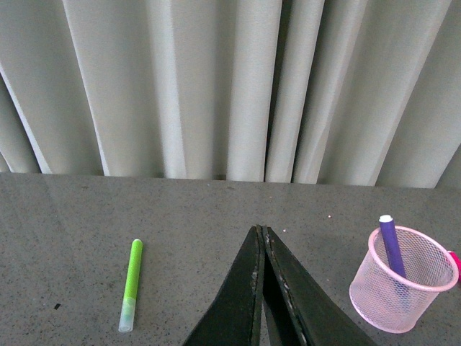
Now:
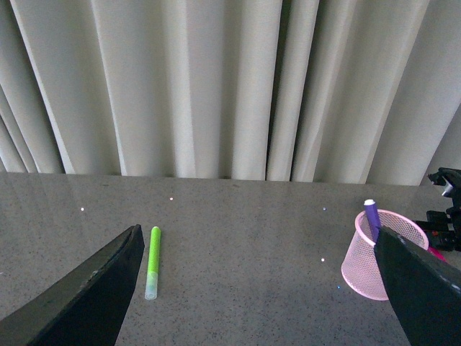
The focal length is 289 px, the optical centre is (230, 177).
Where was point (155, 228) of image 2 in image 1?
[137, 241]
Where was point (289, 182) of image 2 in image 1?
[290, 183]
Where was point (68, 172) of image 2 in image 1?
[43, 172]
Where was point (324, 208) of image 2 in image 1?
[329, 215]
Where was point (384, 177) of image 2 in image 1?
[395, 179]
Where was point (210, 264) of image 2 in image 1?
[198, 286]
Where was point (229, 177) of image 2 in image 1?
[224, 178]
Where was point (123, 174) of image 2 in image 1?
[105, 174]
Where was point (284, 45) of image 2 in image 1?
[287, 28]
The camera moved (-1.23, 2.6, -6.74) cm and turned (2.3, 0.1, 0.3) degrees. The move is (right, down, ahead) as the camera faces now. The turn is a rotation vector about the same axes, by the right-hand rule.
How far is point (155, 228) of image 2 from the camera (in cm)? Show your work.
Same point in image 1: (137, 241)
Lens distortion: small
Without the rotation = (137, 241) rotated by (-2.3, -0.1, -0.3) degrees = (136, 254)
Disparity in y = 254 - 228 = 26 px
Pixels from centre = 254 - 177 = 77 px
Depth = (focal length * move down - pixels from centre * move ahead) / disparity = (289 * 2.6 - 77 * (-6.74)) / 26 = (751.4 - (-518.98)) / 26 = 1270.38 / 26 = 48.9 cm
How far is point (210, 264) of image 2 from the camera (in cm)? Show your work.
Same point in image 1: (198, 286)
Lens distortion: small
Without the rotation = (198, 286) rotated by (-2.3, -0.1, -0.3) degrees = (198, 300)
Disparity in y = 300 - 264 = 36 px
Pixels from centre = 300 - 177 = 123 px
Depth = (focal length * move down - pixels from centre * move ahead) / disparity = (289 * 2.6 - 123 * (-6.74)) / 36 = (751.4 - (-829.02)) / 36 = 1580.42 / 36 = 43.9 cm
